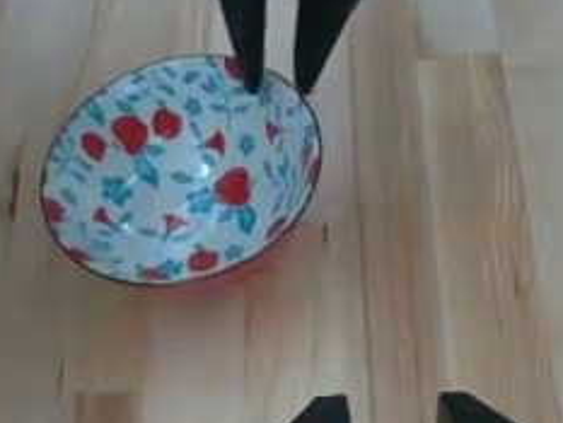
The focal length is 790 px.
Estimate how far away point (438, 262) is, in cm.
35.4
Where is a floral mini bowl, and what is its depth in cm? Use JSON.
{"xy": [184, 160], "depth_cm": 37.7}
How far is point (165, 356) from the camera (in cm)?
34.8
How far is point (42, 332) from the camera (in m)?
0.36
